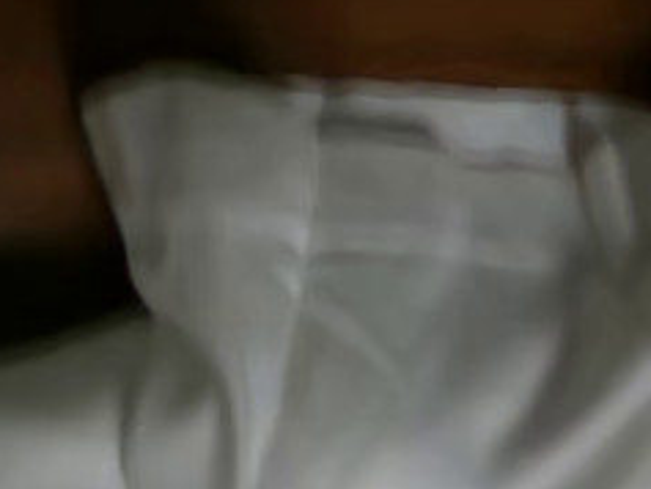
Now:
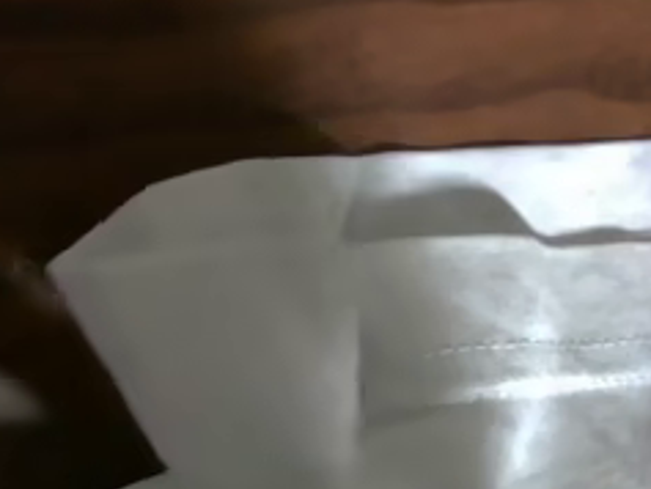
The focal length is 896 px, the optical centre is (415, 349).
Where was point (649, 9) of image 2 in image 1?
[544, 3]
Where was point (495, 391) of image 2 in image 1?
[417, 252]
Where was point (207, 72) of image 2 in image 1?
[238, 20]
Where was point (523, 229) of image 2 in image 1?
[450, 147]
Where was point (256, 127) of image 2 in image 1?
[268, 60]
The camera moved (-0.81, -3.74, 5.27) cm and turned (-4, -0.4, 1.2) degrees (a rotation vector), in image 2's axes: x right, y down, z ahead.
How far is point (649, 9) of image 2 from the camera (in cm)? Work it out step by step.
Match in image 1: (544, 3)
Lens distortion: small
With the camera's turn undone = (544, 3) rotated by (4, 0.4, -1.2) degrees = (546, -74)
Parallax in x = 546 - 649 = -103 px
Pixels from centre = 546 - 415 = 131 px
Depth = (focal length * move right - pixels from centre * move ahead) / parallax = (896 * (-0.81) - 131 * 5.27) / (-103) = (-725.76 - 690.37) / (-103) = -1416.13 / (-103) = 13.7 cm
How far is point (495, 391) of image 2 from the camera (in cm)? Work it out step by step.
Match in image 1: (417, 252)
Lens distortion: small
With the camera's turn undone = (417, 252) rotated by (4, 0.4, -1.2) degrees = (421, 188)
Parallax in y = 188 - 391 = -203 px
Pixels from centre = 188 - 349 = -161 px
Depth = (focal length * move down - pixels from centre * move ahead) / parallax = (896 * (-3.74) - (-161) * 5.27) / (-203) = (-3351.04 - (-848.47)) / (-203) = -2502.57 / (-203) = 12.3 cm
